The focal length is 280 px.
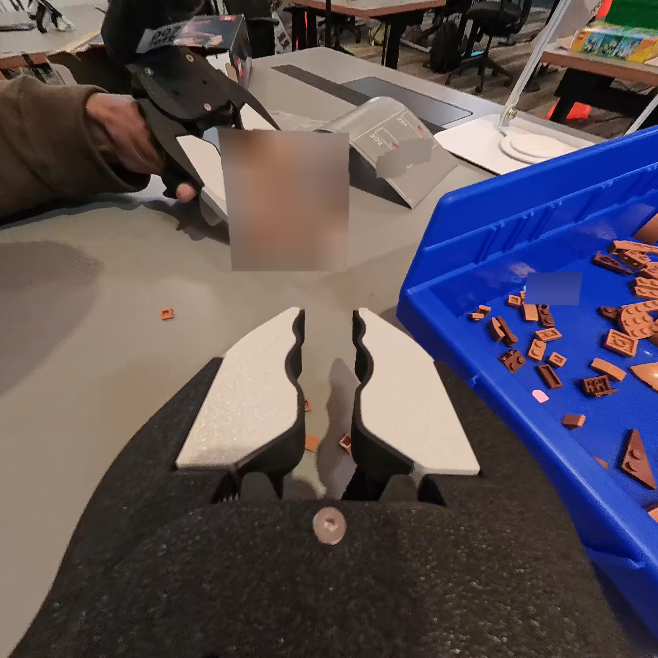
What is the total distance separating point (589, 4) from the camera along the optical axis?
2683 millimetres

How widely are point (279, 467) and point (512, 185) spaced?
166 millimetres

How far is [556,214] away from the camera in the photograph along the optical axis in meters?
0.18

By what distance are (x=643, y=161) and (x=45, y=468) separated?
1.353 feet

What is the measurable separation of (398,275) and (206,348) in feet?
0.55

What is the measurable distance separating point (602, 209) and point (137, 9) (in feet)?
1.12

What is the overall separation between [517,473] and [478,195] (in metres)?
0.12

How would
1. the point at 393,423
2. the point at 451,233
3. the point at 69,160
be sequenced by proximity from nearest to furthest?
the point at 393,423 < the point at 451,233 < the point at 69,160

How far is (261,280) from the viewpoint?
0.797 ft

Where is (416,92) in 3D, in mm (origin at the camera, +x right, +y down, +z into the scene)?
(161, -432, 512)

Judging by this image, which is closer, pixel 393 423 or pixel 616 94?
pixel 393 423

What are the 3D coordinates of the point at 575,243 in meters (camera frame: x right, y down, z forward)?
(0.192, -0.067, 0.218)

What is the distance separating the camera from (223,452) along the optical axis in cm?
6.5

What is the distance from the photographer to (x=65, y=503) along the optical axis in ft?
0.49

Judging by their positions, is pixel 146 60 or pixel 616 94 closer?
pixel 146 60

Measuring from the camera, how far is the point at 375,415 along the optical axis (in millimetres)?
75

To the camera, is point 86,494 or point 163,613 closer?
point 163,613

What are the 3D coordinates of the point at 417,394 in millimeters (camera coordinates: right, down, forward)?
(26, 19, 82)

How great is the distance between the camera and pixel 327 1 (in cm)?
138.7

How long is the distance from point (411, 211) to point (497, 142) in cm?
20.5

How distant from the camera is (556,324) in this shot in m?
0.21

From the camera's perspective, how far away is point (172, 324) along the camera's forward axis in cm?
21.8

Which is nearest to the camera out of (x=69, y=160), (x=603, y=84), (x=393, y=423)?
(x=393, y=423)
